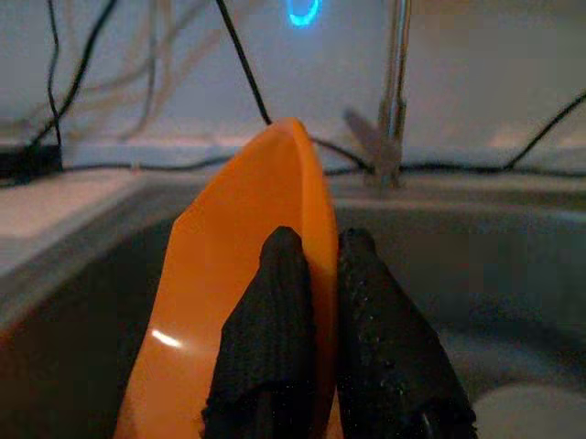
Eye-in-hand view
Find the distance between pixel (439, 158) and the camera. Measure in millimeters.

439 millimeters

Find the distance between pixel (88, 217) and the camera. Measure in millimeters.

329 millimeters

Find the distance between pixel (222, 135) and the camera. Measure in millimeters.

446 millimeters

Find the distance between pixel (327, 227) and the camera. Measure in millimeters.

85 millimeters

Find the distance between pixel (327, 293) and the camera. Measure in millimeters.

76 millimeters

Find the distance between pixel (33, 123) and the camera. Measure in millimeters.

439 millimeters

